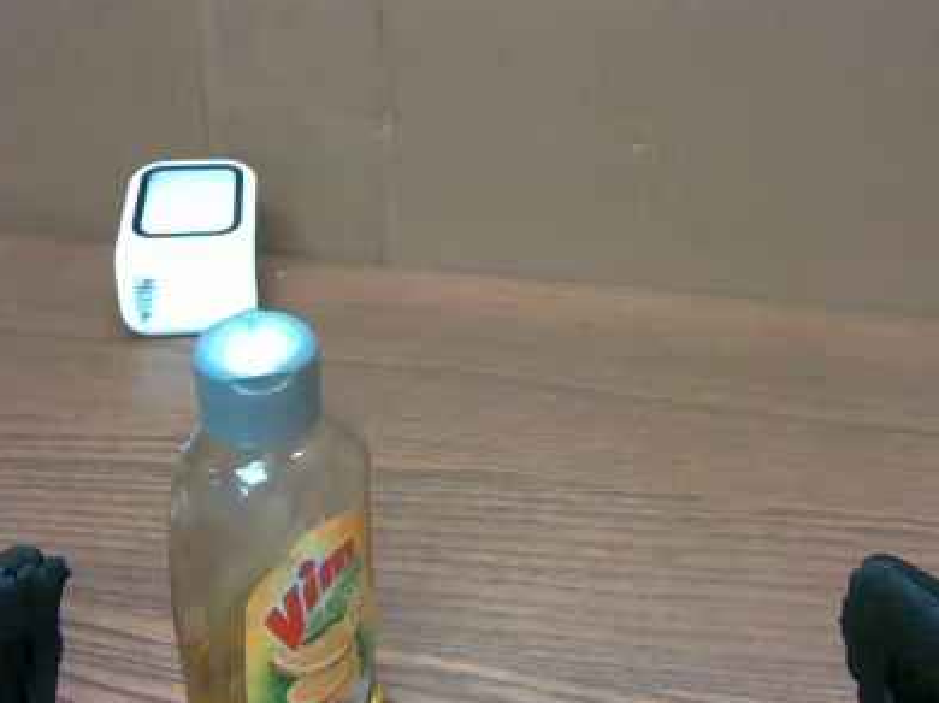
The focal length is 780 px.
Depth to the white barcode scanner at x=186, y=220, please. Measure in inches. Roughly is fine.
21 in

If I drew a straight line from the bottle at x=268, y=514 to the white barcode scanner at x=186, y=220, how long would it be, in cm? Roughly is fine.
38 cm

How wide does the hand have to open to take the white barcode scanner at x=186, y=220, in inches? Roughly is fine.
3 in

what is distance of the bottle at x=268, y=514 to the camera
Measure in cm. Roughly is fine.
20 cm

